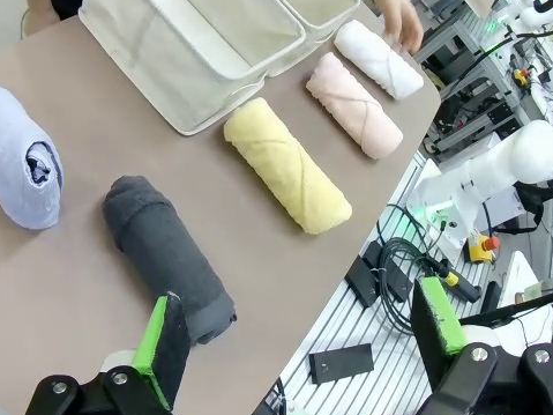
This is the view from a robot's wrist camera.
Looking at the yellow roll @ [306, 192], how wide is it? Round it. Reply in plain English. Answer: It measures about 7 centimetres.
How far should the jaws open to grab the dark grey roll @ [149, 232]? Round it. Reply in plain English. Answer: Maybe 7 centimetres.
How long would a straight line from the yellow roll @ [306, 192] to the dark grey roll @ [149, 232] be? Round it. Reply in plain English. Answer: Approximately 24 centimetres.
